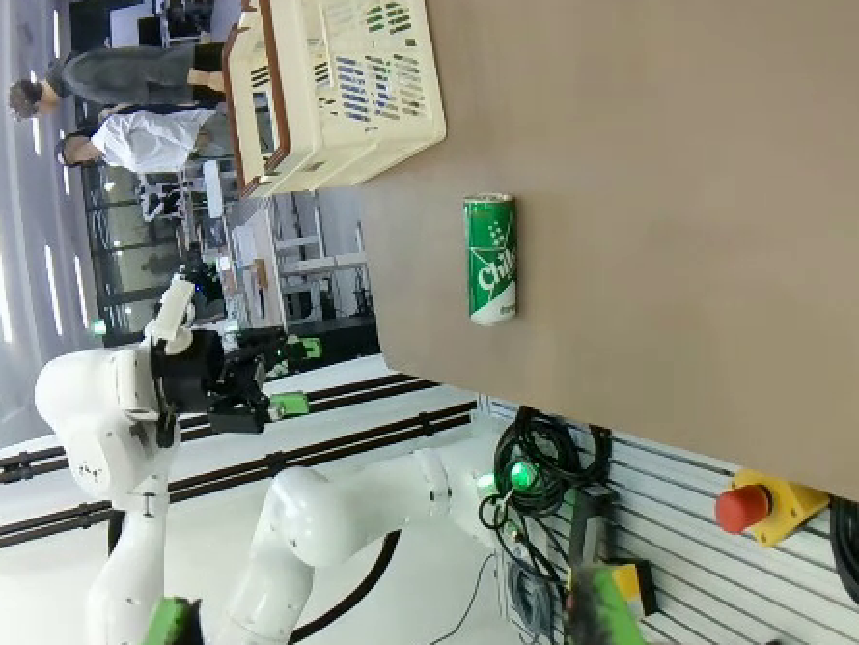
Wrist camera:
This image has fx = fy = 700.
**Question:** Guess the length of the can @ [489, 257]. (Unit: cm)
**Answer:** 13.8 centimeters.

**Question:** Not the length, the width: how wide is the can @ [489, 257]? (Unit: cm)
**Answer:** 5.1 centimeters.

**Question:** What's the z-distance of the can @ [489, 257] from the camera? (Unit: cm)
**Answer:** 71.0 centimeters.

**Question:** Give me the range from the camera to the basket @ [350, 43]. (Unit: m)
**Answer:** 0.738 meters.

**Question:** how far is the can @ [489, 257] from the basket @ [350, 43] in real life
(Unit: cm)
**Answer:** 31.0 centimeters.

